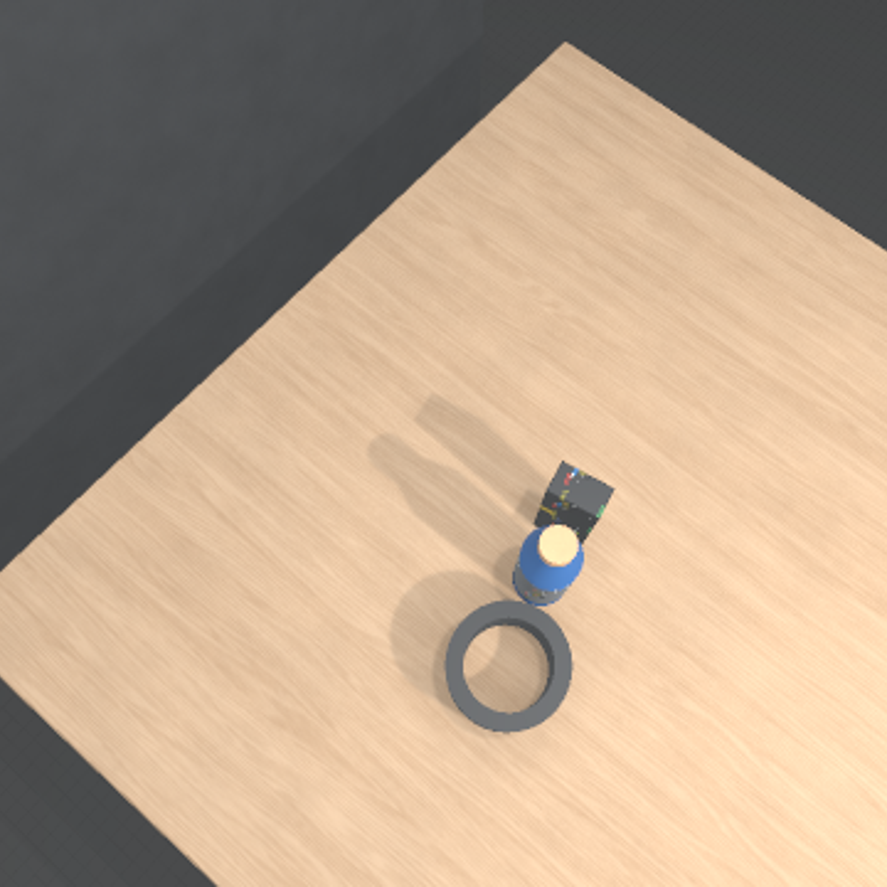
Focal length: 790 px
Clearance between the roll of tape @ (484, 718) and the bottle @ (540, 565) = 0.8 cm
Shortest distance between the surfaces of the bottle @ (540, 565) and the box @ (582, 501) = 1.5 cm
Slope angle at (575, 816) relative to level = 0 deg
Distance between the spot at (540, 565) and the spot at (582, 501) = 6.4 cm
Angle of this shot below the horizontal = 70 deg
